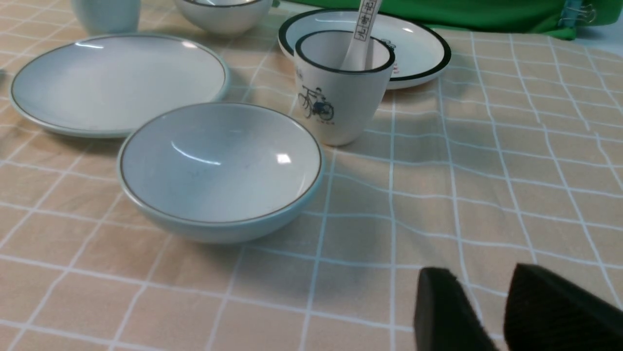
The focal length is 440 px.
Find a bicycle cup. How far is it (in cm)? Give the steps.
Pixel: (340, 94)
Opposite edges: (296, 77), (382, 98)
Size in the image = sqrt((382 - 296)^2 + (98 - 77)^2) = 89 px
True size ≈ 6.8 cm
Distance from the camera = focal length * true size / size in the image = 440 * 6.8 / 89 = 33.6 cm
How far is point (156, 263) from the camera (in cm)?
26.9
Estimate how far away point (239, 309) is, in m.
0.250
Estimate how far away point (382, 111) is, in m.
0.422
